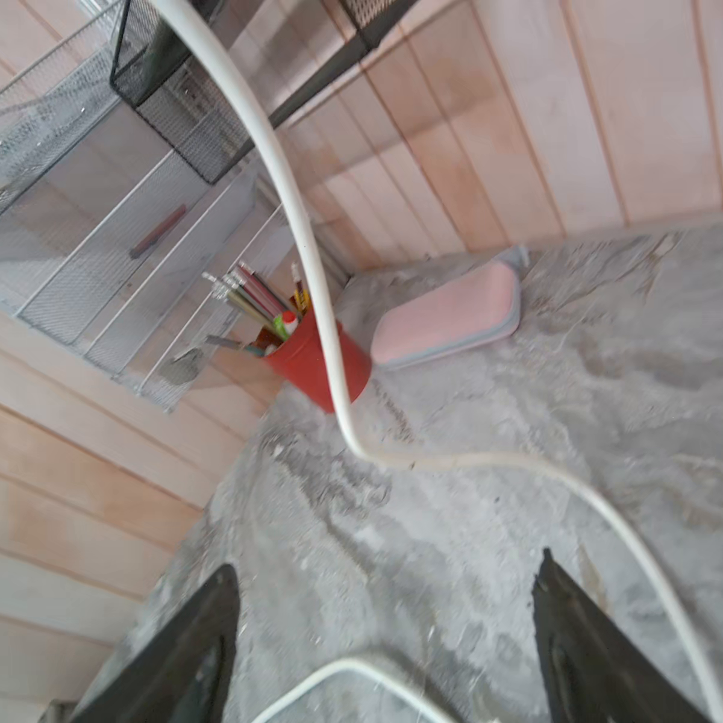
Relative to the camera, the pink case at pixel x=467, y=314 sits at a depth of 398mm.
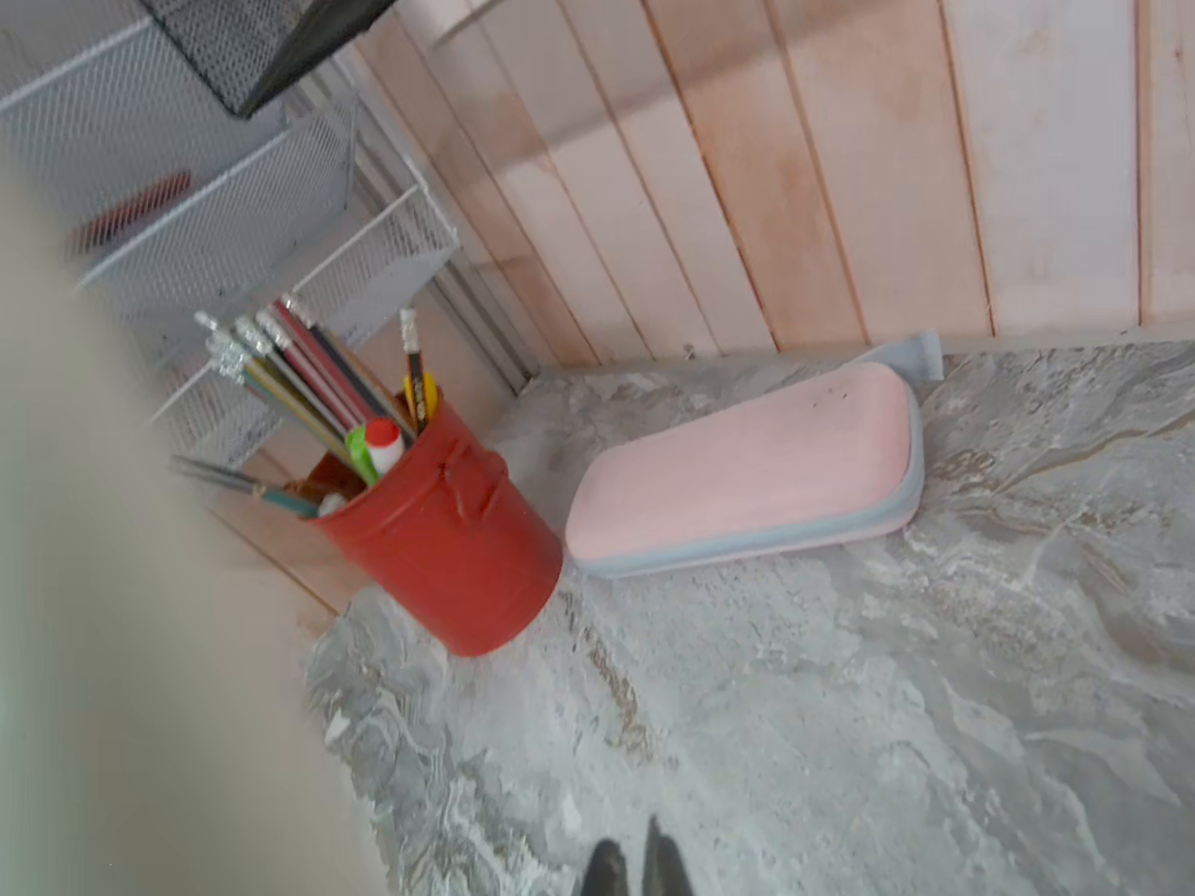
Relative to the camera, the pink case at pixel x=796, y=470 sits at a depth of 280mm.
